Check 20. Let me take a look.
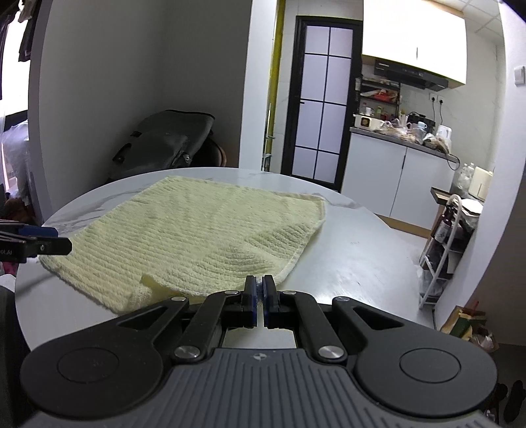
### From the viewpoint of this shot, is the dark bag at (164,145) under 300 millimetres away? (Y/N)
N

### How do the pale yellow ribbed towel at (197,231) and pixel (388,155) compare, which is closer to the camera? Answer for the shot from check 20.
the pale yellow ribbed towel at (197,231)

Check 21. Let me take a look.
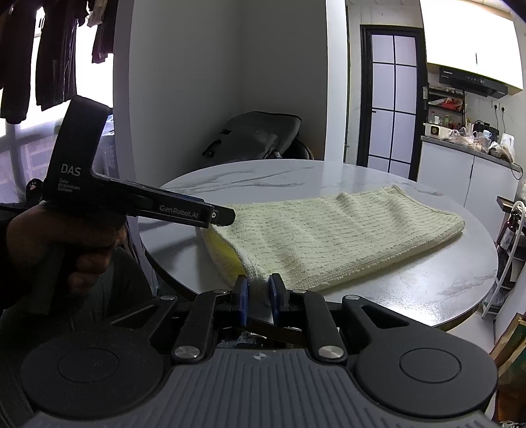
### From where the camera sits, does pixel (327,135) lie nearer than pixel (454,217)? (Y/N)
N

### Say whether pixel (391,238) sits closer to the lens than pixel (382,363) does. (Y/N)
N

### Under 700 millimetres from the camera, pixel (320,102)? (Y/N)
N

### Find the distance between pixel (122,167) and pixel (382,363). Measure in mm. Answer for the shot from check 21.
1140 millimetres

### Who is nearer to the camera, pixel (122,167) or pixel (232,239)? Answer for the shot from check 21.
pixel (232,239)

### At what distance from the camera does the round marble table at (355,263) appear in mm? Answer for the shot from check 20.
279 millimetres

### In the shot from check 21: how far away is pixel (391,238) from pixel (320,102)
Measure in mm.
885 millimetres

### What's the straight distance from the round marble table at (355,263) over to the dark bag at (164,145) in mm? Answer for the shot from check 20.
790 millimetres

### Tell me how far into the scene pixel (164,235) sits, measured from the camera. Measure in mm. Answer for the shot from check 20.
291 millimetres

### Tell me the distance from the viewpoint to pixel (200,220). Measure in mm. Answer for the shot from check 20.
335 millimetres

